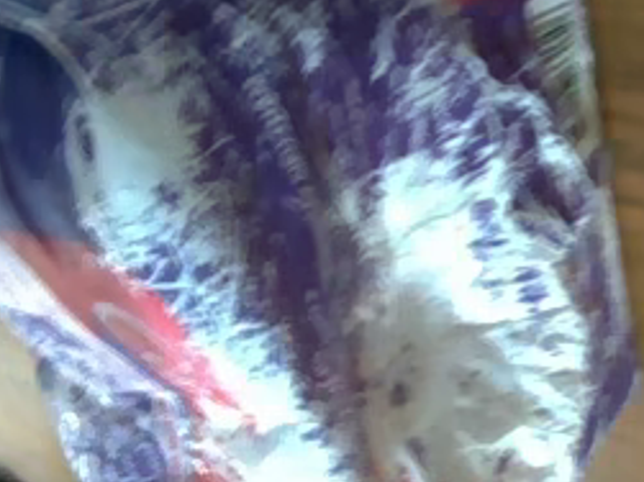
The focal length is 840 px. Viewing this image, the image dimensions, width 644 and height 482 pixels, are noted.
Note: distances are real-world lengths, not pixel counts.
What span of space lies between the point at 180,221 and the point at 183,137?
0.40 inches

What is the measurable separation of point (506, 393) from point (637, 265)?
6.1 centimetres

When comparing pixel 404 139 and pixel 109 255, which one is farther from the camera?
pixel 404 139

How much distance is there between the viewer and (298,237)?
116 mm

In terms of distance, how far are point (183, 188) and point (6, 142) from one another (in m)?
0.022

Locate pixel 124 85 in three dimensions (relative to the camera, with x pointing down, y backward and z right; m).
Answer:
(-0.017, -0.100, -0.021)

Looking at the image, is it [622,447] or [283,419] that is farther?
[622,447]

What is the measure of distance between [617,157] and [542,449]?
69 millimetres

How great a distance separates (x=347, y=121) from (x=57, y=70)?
41 millimetres

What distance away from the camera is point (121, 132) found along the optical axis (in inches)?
3.94

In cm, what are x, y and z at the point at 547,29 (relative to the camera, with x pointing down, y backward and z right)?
(-4.2, -16.0, 4.4)

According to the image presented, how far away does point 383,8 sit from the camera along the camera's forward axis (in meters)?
0.128

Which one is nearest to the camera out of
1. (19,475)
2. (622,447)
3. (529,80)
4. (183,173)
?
(183,173)

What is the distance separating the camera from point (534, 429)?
6.23 inches

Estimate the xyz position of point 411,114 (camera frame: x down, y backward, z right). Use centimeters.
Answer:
(-2.0, -13.3, 1.5)

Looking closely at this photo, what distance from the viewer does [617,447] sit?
22.2cm

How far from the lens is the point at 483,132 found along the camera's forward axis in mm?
144

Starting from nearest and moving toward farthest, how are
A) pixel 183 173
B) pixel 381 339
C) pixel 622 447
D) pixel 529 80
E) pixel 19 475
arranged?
pixel 183 173 < pixel 381 339 < pixel 529 80 < pixel 622 447 < pixel 19 475

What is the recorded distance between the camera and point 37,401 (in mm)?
519

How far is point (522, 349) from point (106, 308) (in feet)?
0.254

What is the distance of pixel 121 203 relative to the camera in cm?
10.3

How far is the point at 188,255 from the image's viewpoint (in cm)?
10.6

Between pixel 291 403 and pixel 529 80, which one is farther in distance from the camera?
pixel 529 80
